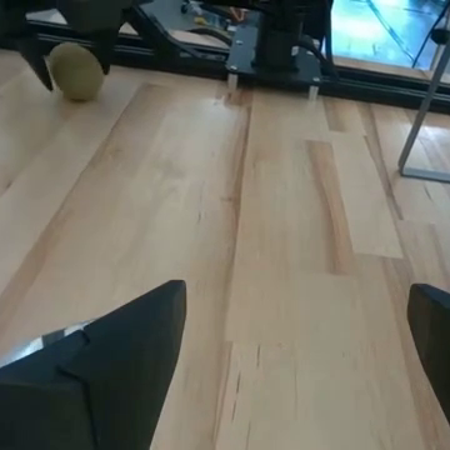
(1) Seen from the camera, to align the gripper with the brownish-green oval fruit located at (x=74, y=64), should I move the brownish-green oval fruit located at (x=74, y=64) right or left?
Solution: right
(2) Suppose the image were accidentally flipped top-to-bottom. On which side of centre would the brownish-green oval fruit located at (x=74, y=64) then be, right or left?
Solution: left
